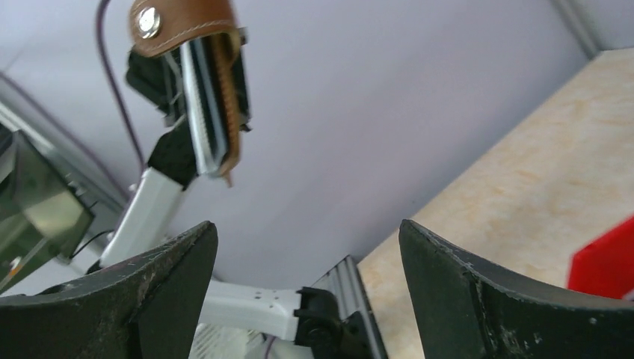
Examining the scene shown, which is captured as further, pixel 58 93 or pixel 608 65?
pixel 58 93

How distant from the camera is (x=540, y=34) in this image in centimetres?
69.2

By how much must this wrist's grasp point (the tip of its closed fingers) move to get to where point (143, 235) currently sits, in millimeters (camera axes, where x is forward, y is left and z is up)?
(282, 229, -52)

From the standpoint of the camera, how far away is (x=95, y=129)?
28.35 inches

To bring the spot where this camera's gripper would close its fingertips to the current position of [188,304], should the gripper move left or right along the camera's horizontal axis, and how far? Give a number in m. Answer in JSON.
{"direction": "left", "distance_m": 0.041}

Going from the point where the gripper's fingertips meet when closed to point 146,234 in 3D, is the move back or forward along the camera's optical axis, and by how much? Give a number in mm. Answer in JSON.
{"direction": "forward", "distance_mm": 282}

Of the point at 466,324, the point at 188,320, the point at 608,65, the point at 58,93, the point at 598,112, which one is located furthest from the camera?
the point at 58,93

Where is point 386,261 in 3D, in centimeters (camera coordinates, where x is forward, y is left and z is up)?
(70.0, -14.9, -17.2)

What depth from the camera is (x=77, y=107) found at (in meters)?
0.71

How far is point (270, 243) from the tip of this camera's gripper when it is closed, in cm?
68.7

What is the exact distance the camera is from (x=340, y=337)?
0.51 m

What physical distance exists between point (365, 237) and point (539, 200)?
39.9cm

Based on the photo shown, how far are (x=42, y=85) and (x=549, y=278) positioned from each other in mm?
994

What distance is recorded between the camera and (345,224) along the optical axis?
805 millimetres

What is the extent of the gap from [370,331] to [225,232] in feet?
1.38

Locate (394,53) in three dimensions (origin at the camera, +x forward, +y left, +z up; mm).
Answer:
(693, -166, 276)

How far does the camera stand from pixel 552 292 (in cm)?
7.0

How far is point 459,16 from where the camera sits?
67.7 cm

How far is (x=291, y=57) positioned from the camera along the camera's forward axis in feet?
2.26

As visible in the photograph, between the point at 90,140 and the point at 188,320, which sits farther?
the point at 90,140

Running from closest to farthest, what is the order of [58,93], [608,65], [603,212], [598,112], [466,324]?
1. [466,324]
2. [603,212]
3. [598,112]
4. [608,65]
5. [58,93]

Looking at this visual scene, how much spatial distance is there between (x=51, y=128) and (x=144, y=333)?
0.85 m

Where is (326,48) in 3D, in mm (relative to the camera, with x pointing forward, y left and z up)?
(686, -19, 284)

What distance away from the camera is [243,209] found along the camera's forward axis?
785mm

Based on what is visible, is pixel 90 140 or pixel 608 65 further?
pixel 90 140

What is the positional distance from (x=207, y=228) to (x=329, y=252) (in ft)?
2.35

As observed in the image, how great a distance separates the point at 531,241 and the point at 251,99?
583 millimetres
